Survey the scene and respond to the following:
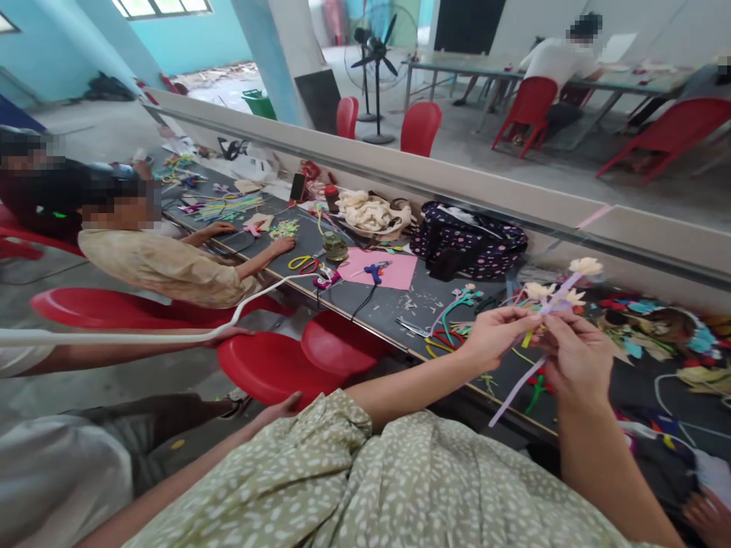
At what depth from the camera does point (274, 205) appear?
4.211ft

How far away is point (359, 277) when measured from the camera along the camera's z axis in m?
0.92

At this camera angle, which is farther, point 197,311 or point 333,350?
point 197,311

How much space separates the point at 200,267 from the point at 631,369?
4.804ft

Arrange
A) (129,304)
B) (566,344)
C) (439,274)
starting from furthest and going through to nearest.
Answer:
1. (129,304)
2. (439,274)
3. (566,344)

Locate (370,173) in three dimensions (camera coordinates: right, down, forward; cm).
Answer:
(2.4, -52.8, 95.8)

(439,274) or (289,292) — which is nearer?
(439,274)

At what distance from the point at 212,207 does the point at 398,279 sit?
1.05m

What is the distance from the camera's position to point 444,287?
0.89 m

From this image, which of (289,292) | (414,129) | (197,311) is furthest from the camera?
(414,129)

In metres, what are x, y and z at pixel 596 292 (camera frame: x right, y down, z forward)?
(0.850, 0.091, 0.842)

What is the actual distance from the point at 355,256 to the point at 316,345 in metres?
0.53

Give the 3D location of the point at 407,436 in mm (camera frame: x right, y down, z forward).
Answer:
(47, 236, 261)

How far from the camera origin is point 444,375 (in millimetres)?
303

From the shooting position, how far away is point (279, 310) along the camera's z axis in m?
1.62

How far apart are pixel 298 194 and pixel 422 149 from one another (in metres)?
1.25

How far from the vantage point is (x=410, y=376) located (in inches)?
12.28

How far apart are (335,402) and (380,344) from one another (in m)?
0.83

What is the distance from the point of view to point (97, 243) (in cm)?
74.7

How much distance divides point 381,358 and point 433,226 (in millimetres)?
799

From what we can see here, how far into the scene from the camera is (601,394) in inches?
9.92

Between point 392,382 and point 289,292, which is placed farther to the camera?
point 289,292

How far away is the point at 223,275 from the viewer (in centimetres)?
90.2
